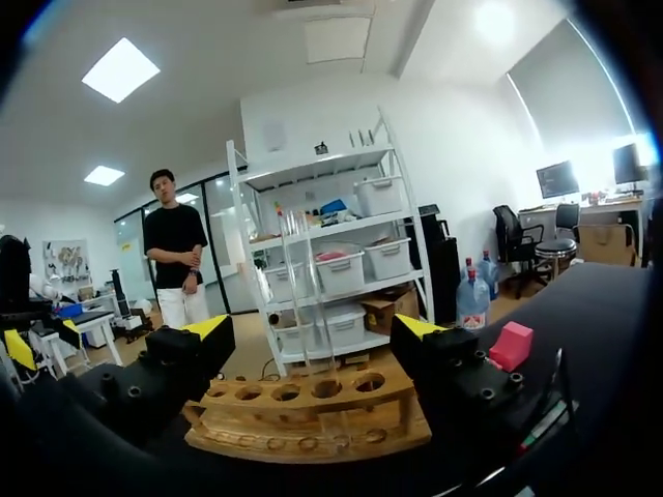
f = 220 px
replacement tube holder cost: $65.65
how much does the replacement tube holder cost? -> $65.65
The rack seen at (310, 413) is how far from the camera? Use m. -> 0.12 meters
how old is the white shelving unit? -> can't tell from the photo
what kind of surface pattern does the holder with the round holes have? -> a wood grain look
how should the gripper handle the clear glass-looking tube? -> grip it gently and keep it upright so it doesn't crack or slip.
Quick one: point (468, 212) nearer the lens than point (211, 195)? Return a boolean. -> true
